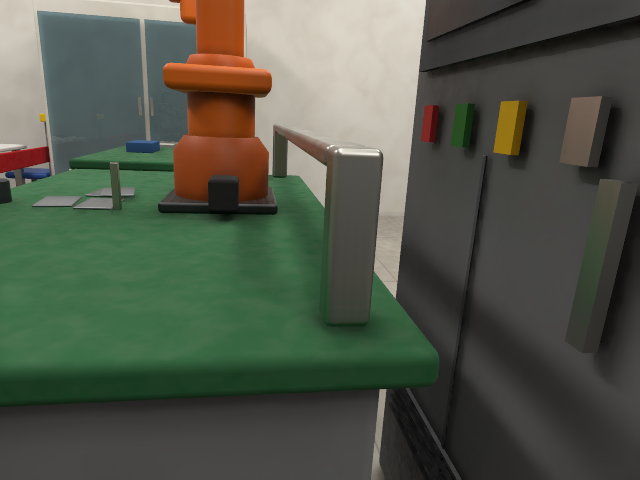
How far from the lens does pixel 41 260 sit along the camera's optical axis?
2.396ft

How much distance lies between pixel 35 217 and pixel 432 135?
92.0cm

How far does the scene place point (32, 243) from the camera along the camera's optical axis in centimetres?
81.7

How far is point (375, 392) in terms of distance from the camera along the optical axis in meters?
0.562

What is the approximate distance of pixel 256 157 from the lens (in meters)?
1.158

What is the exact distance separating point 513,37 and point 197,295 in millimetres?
617

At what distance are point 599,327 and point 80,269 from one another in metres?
0.731

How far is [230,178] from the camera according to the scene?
3.472 feet

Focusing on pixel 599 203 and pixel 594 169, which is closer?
pixel 599 203

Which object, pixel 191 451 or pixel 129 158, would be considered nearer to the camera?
pixel 191 451

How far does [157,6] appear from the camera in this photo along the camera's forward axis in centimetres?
367.5

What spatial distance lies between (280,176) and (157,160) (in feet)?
2.628

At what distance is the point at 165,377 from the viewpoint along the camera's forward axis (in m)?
0.456

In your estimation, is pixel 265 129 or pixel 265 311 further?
pixel 265 129

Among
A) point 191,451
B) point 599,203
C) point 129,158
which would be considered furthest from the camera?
point 129,158

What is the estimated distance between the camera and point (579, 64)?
0.570m

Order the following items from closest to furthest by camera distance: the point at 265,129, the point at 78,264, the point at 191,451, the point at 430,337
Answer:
the point at 191,451 → the point at 78,264 → the point at 430,337 → the point at 265,129

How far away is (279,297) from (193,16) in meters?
2.701

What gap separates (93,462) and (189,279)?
26.6 cm

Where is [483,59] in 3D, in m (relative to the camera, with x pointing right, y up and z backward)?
(0.300, 0.331, -0.807)

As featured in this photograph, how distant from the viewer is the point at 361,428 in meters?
0.571

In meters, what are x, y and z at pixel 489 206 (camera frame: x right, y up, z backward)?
(0.302, 0.060, -0.783)

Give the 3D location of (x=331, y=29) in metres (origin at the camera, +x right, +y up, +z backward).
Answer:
(0.122, 2.241, -4.684)
